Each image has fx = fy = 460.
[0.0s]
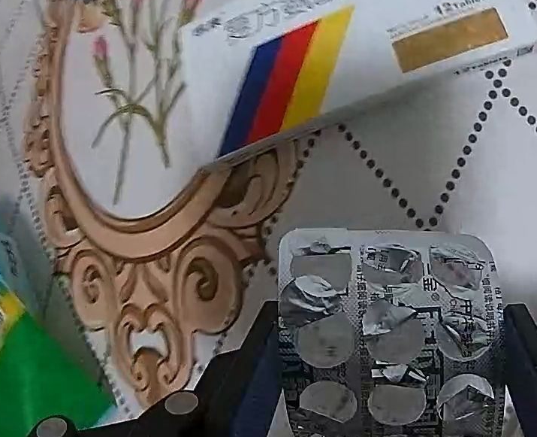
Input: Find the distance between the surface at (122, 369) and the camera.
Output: Estimated at 0.218 m.
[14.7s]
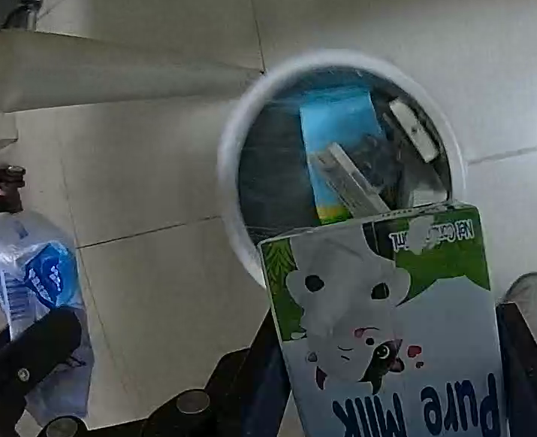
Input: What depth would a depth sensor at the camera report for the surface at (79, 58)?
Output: Approximately 0.406 m.
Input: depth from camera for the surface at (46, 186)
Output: I'd estimate 1.041 m.
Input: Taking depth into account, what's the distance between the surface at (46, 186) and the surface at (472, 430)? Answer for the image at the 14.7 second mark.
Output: I'd say 1.126 m.
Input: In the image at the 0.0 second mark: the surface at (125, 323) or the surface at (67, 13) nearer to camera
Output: The surface at (125, 323) is nearer the lens.
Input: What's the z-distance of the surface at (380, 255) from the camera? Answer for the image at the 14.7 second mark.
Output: Its depth is about 0.098 m.
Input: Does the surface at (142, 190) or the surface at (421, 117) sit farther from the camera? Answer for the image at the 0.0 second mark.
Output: It would be the surface at (142, 190).
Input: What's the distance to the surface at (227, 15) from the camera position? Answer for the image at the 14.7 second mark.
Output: Maybe 0.721 m.
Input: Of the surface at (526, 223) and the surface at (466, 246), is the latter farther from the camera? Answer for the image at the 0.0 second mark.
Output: No
